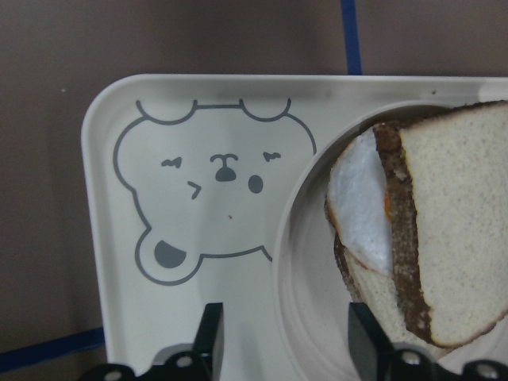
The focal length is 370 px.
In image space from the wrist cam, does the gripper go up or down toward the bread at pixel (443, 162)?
In the picture, up.

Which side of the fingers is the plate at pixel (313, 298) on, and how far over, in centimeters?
Something like 2.2 cm to the right.

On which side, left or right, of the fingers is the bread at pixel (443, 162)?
It's right for the bread at pixel (443, 162).

